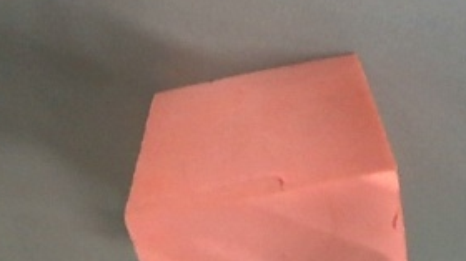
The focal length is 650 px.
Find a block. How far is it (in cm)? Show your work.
Position in the image: (265, 223)
Edge pixels: (134, 243), (400, 202)
Size in pixels = √((400 - 134)² + (243 - 202)²) = 269 px
Actual size ≈ 6.0 cm
Distance from the camera = focal length · actual size / size in pixels = 650 · 6.0 / 269 = 14.5 cm
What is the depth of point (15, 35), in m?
0.186
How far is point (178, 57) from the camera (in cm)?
19.0
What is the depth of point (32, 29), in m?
0.185
